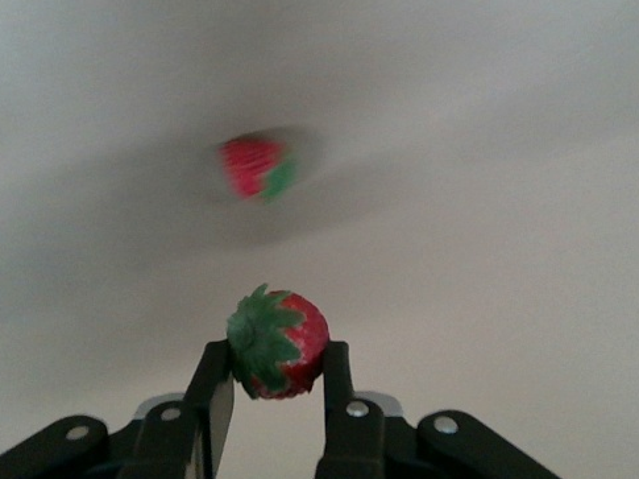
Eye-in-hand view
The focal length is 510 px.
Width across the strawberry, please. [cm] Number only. 3.0
